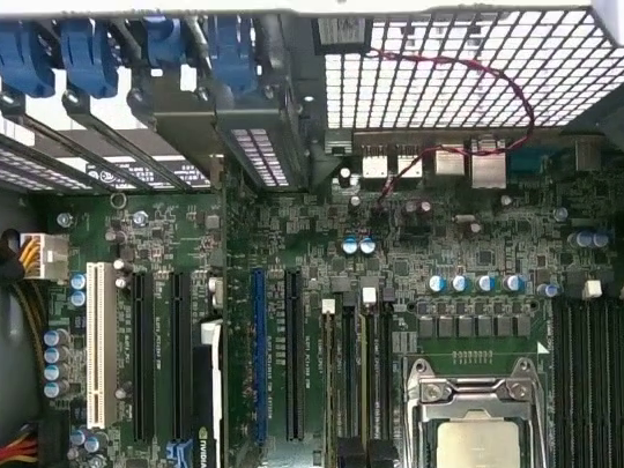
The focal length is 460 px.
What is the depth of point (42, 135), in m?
0.163
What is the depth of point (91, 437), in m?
0.238
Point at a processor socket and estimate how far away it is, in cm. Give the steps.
Pixel: (474, 445)
Opposite edges: (403, 433), (543, 433)
Size in pixels = 543 - 403 = 140 px
True size ≈ 7.5 cm
Distance from the camera = focal length × true size / size in pixels = 460 × 7.5 / 140 = 24.6 cm
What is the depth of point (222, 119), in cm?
14.4
